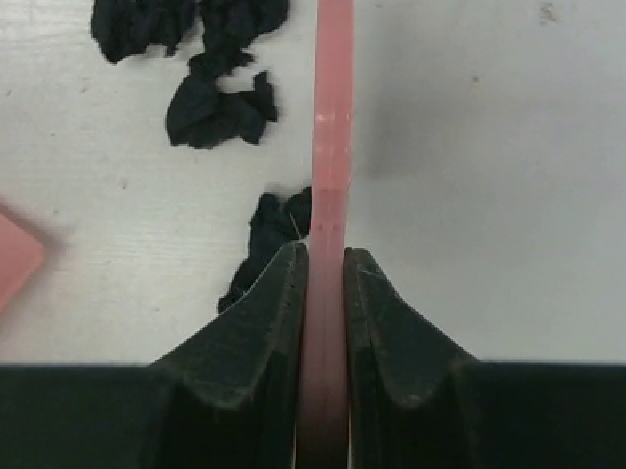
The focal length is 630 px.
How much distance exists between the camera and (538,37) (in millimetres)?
320

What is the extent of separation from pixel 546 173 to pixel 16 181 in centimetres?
27.9

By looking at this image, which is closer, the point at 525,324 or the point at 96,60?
the point at 96,60

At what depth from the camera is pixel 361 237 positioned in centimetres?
34.2

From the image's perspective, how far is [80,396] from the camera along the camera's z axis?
0.112 ft

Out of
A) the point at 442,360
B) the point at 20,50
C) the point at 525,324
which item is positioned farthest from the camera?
the point at 525,324

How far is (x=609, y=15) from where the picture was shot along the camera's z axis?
31.9 centimetres

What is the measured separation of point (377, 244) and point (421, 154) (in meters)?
0.05

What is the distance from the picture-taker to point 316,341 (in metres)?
0.12

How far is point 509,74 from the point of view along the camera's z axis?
324 millimetres

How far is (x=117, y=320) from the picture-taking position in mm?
346

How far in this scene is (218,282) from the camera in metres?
0.34

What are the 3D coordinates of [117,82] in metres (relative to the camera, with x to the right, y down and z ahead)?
(-0.098, -0.076, 0.314)

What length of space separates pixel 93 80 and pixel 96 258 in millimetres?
92

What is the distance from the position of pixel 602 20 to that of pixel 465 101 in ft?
0.28

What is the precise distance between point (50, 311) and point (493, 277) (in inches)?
9.48

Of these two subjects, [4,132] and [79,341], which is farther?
[79,341]

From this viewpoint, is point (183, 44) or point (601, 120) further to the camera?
point (601, 120)

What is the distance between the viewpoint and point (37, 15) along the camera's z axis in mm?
303

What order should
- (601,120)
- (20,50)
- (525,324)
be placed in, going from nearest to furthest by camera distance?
(20,50), (601,120), (525,324)

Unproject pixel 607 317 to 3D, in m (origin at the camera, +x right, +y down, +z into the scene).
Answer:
(0.171, 0.048, 0.364)

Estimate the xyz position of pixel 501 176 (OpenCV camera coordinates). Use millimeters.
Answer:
(103, -31, 338)

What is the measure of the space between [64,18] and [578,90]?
268 millimetres
